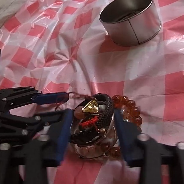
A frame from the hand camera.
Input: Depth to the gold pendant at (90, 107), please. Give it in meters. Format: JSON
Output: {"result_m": 0.155}
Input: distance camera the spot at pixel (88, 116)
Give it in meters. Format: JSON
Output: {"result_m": 0.147}
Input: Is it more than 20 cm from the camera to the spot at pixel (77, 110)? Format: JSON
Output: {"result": false}
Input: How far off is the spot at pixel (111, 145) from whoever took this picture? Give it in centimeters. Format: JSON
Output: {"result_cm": 13.3}
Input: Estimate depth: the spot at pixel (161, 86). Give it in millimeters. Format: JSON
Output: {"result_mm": 136}
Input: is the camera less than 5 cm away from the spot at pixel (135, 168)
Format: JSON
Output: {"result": false}
